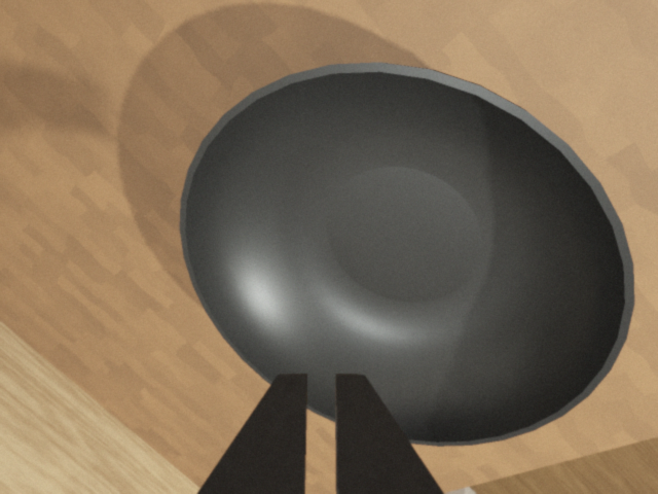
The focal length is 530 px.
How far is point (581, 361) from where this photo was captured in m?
0.216

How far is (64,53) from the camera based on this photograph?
0.875 ft

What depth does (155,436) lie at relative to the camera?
0.449 m

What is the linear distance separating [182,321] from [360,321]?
5.21 inches

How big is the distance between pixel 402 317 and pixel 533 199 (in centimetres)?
9.7

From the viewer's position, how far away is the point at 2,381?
22.49 inches

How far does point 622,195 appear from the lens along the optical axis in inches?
8.32

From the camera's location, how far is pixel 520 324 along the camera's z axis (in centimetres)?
24.4

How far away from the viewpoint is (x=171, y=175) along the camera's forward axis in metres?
0.286

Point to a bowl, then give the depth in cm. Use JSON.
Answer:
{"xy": [408, 249], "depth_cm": 25.5}

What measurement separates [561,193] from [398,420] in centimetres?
14.2

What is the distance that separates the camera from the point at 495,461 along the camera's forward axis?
321mm

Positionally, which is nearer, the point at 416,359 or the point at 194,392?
the point at 416,359

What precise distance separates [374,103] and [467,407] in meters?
0.153

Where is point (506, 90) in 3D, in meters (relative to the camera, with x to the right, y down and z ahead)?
(0.069, -0.061, 0.205)

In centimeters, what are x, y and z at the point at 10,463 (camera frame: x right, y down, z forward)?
(-32.6, 22.1, 54.0)

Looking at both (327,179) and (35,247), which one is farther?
(35,247)
